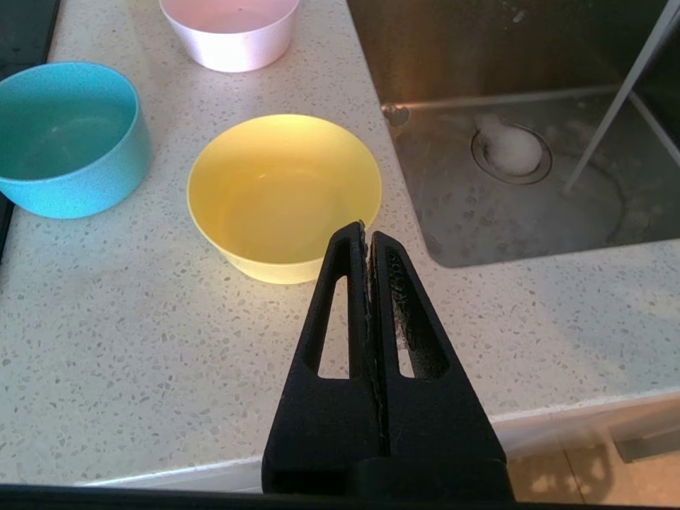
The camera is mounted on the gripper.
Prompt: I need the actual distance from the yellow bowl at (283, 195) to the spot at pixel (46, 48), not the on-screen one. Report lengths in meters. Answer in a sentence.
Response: A string stretched from the yellow bowl at (283, 195) to the spot at pixel (46, 48) would measure 0.279 m.

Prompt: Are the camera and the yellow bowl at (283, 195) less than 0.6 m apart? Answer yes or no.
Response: yes

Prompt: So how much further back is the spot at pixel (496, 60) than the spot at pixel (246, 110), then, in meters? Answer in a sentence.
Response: Along the optical axis, the spot at pixel (496, 60) is offset behind the spot at pixel (246, 110) by 0.299 m.

